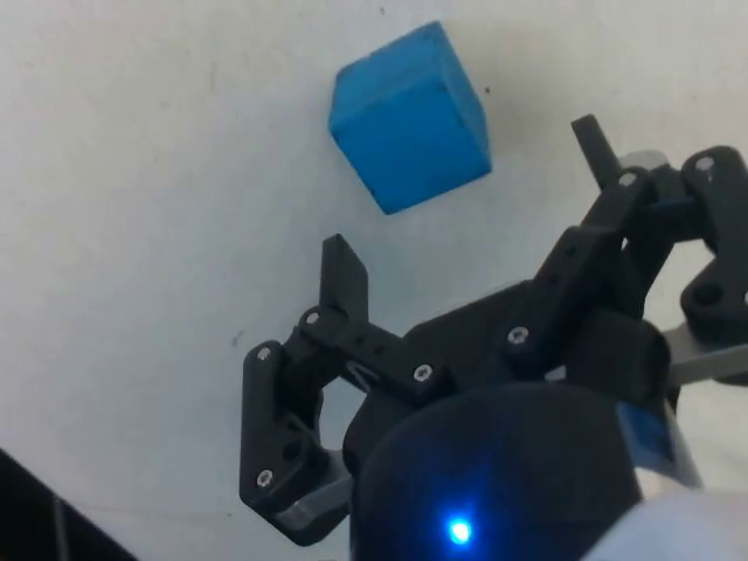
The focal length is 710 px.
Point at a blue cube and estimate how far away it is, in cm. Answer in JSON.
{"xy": [406, 116], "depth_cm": 27.1}
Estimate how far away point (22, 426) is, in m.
0.51
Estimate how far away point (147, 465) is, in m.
0.54
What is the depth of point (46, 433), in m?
0.52
